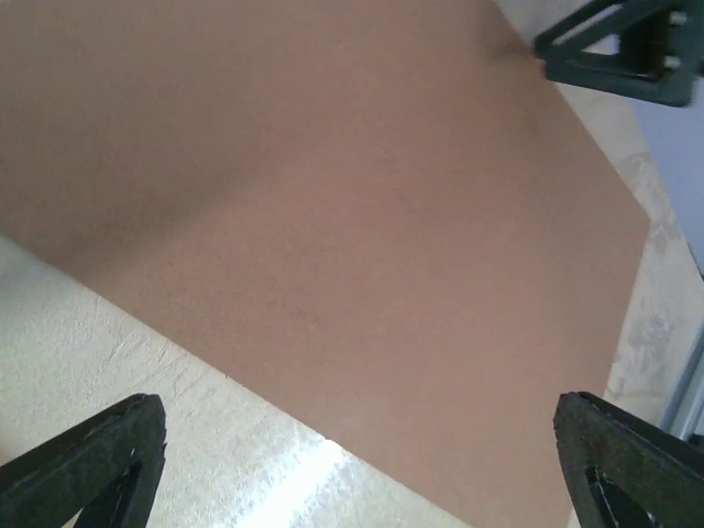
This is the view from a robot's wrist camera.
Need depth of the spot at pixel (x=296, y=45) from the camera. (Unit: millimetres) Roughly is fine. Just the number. 218
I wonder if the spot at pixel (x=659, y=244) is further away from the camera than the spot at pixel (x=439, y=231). Yes
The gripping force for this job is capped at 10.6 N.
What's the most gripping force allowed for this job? The gripping force may be at most 10.6 N.
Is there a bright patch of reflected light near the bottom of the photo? Yes, there is a bright glare near the bottom.
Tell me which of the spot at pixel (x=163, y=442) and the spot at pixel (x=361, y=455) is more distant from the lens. spot at pixel (x=361, y=455)
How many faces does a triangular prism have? Five faces
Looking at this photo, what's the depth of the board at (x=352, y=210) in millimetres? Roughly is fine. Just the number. 226
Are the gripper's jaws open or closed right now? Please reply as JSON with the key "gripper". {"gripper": "open"}
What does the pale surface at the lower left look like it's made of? It looks like a stone or stone-effect surface with a slight sheen.
